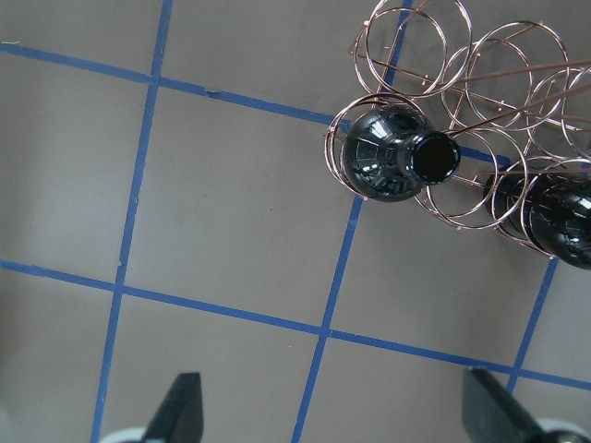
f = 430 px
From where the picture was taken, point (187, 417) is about 12.5 cm away.
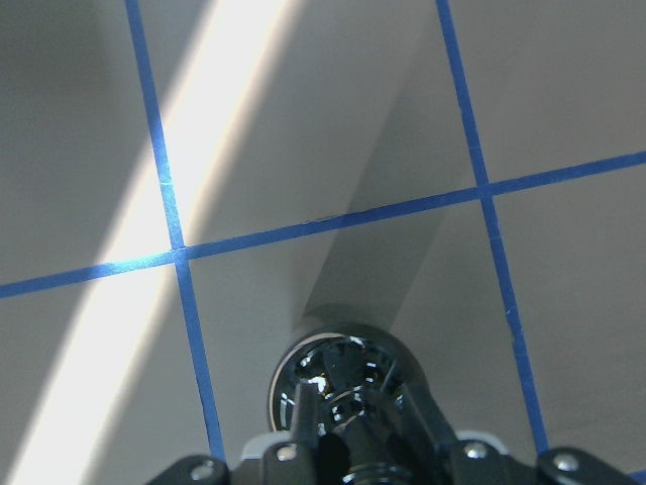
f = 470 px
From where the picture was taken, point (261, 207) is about 35.6 cm away.
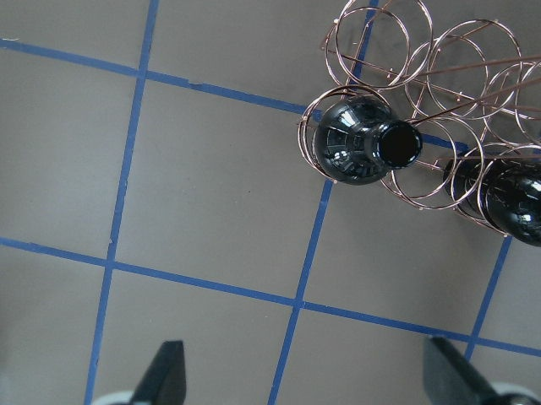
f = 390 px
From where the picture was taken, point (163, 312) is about 50.5 cm away.
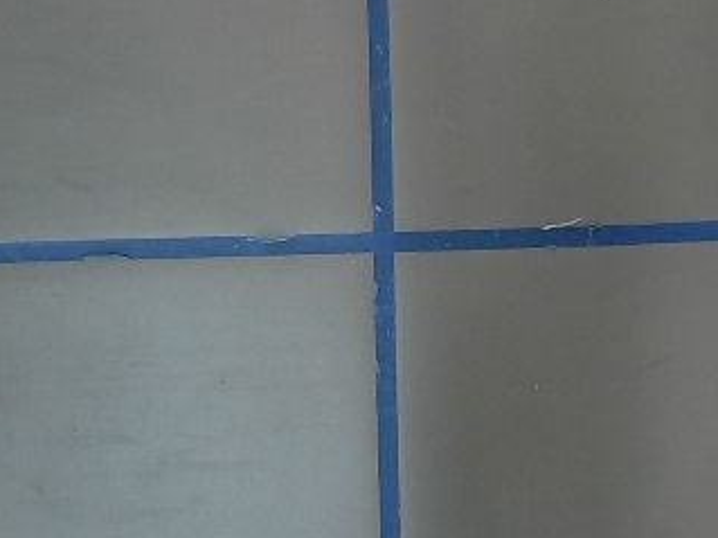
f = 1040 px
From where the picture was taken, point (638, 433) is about 49.8 cm away.
